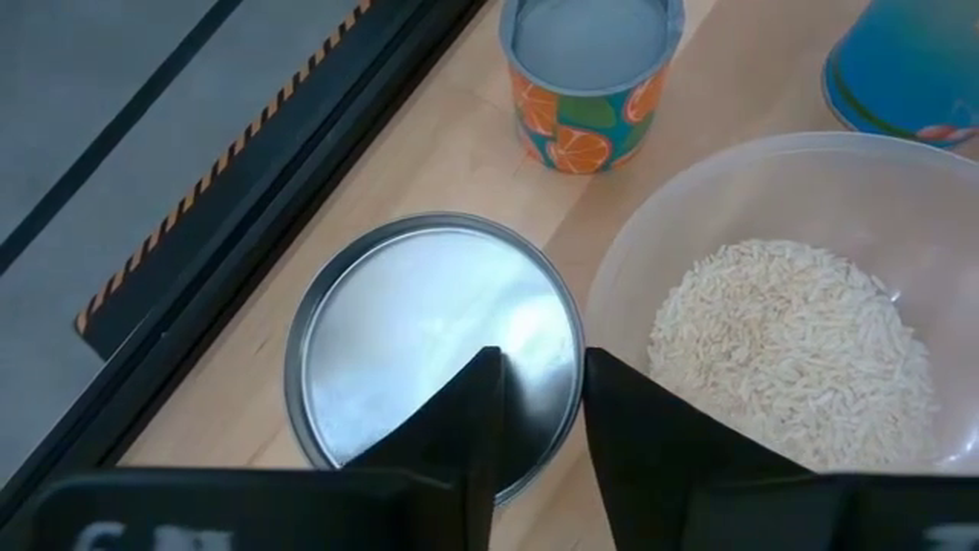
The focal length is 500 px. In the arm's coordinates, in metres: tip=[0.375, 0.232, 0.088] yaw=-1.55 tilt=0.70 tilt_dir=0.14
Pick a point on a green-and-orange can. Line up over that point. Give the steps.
Green-and-orange can: at (589, 48)
Going straight down, the gripper lands at: (539, 367)
Offset right in the image ~ 0.021 m
Offset up in the image ~ 0.118 m
Image right, in the arm's axes = (cos(yaw), sin(yaw)) = (cos(-1.55), sin(-1.55)) = (0.021, -1.000)
Image up, in the arm's axes = (-sin(yaw), cos(yaw)) = (1.000, 0.021)
Move = offset right * image right + offset up * image up = 0.021 * (0.021, -1.000) + 0.118 * (1.000, 0.021) = (0.118, -0.019) m
New position = tip + move = (0.375, 0.232) + (0.118, -0.019) = (0.493, 0.213) m
Distance to move = sqrt(0.118**2 + (-0.019)**2) = 0.120 m
Lined up before moving (within 0.02 m)? 0.120 >= 0.02, so no
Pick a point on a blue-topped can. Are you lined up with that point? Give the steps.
Blue-topped can: at (903, 63)
Going straight down, the gripper lands at: (539, 367)
Offset right in the image ~ 0.135 m
Offset up in the image ~ 0.115 m
Image right, in the arm's axes = (cos(yaw), sin(yaw)) = (cos(-1.55), sin(-1.55)) = (0.021, -1.000)
Image up, in the arm's axes = (-sin(yaw), cos(yaw)) = (1.000, 0.021)
Move = offset right * image right + offset up * image up = 0.135 * (0.021, -1.000) + 0.115 * (1.000, 0.021) = (0.118, -0.133) m
New position = tip + move = (0.375, 0.232) + (0.118, -0.133) = (0.493, 0.099) m
Distance to move = sqrt(0.118**2 + (-0.133)**2) = 0.178 m
Lined up (within 0.02 m)? 0.178 >= 0.02, so no
